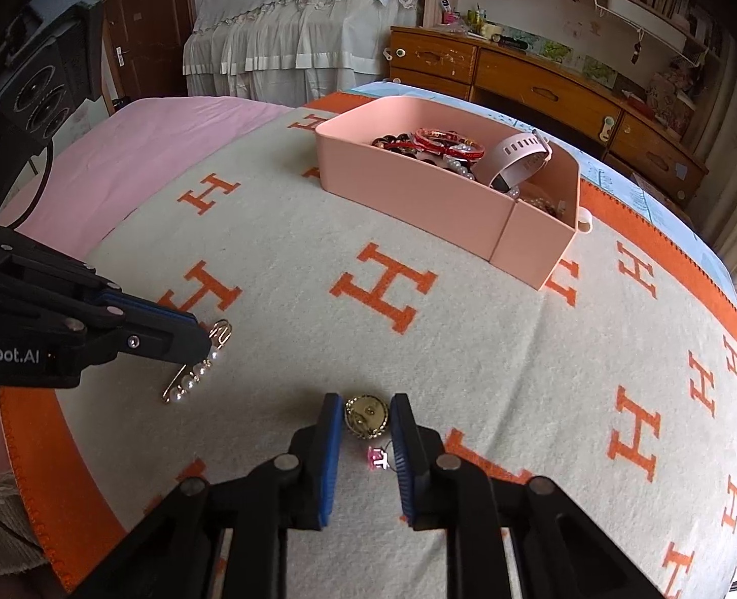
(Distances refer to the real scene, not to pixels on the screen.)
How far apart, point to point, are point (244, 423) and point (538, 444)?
It's about 13.2 cm.
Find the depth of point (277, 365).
The camera is 13.6 cm from point (277, 365).
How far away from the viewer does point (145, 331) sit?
It's about 9.6 cm away.
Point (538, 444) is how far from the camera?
Roughly 11.4 cm from the viewpoint.
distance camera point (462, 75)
About 82.1 cm.
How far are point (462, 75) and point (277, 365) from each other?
I'd say 111.6 cm.
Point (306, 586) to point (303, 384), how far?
The distance is about 8.9 cm.
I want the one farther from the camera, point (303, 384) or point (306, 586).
Point (303, 384) is deeper.
